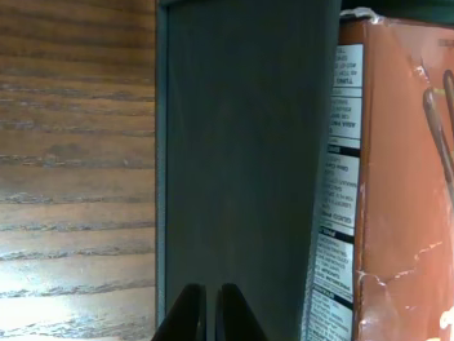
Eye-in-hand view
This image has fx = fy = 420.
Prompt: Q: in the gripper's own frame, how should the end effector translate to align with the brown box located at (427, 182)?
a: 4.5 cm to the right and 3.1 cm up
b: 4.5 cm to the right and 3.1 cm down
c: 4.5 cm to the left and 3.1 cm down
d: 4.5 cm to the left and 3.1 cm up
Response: a: 4.5 cm to the right and 3.1 cm up

